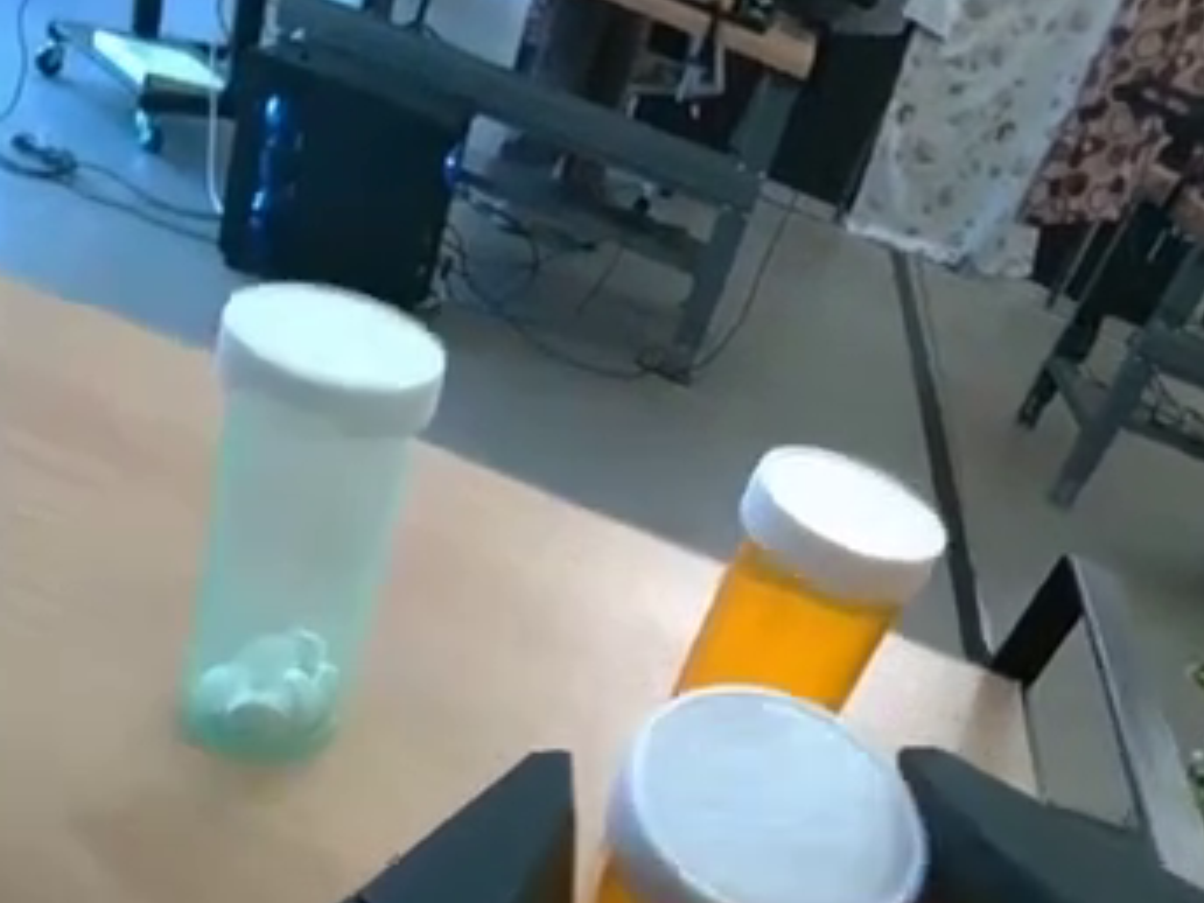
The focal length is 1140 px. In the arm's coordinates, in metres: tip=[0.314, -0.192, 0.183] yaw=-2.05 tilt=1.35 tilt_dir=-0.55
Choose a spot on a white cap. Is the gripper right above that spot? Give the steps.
White cap: at (768, 838)
Spot straight below the gripper: (753, 792)
Offset right in the picture: about -0.002 m
Offset up in the picture: about -0.015 m
Picture right, in the arm's axes = (cos(yaw), sin(yaw)) = (cos(-2.05), sin(-2.05)) = (-0.461, -0.887)
Picture up, in the arm's axes = (-sin(yaw), cos(yaw)) = (0.887, -0.461)
Move = offset right * picture right + offset up * picture up = -0.002 * (-0.461, -0.887) + (-0.015) * (0.887, -0.461) = (-0.012, 0.009) m
Goal = tip + move = (0.314, -0.192) + (-0.012, 0.009) = (0.302, -0.183) m
Distance to move = sqrt((-0.012)^2 + 0.009^2) = 0.015 m
Lined up (within 0.02 m)? 0.015 < 0.02, so yes
